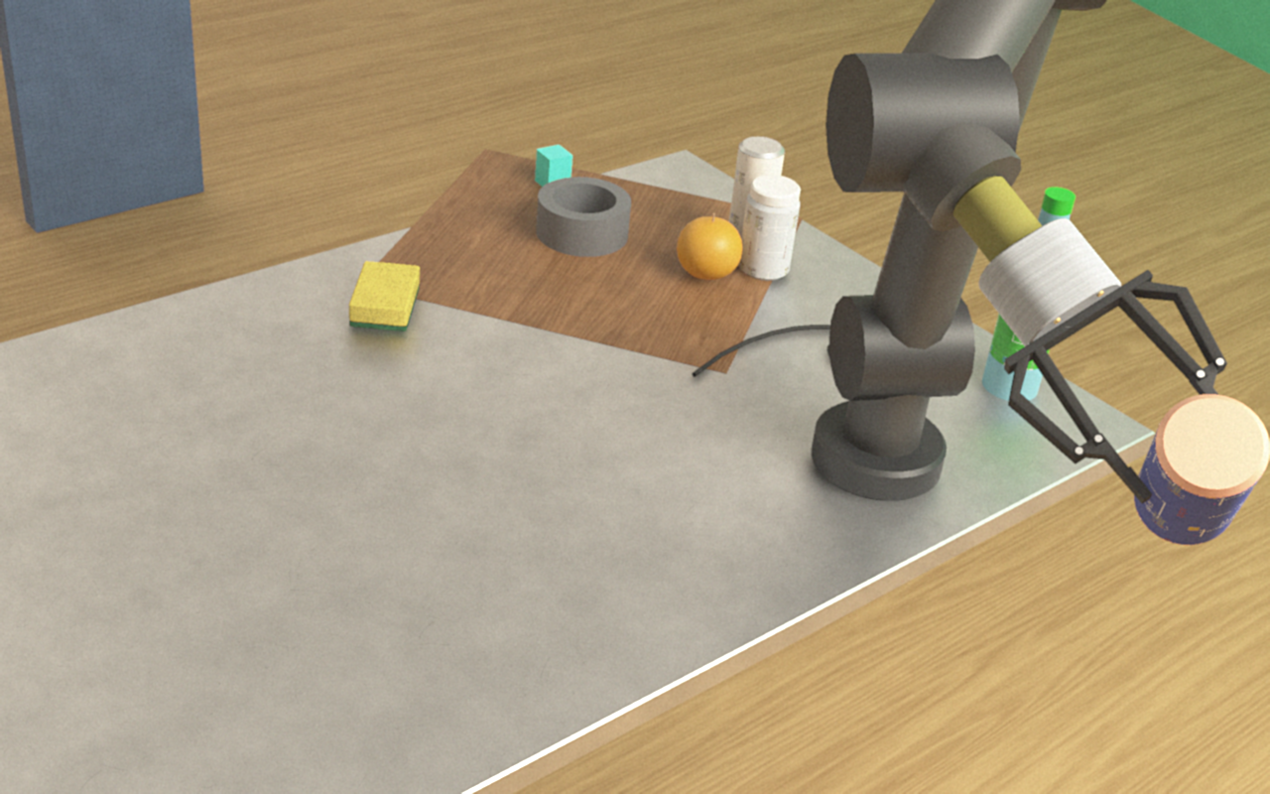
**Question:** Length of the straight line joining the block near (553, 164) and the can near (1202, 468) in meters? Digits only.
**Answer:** 1.16

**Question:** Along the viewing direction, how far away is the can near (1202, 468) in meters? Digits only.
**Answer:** 0.96

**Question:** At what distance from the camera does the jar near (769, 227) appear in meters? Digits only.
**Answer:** 1.81

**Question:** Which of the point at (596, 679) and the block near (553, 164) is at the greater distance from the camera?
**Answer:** block near (553, 164)

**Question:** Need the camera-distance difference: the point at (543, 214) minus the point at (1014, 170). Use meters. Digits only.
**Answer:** 0.75

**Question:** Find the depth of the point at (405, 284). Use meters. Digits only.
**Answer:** 1.73

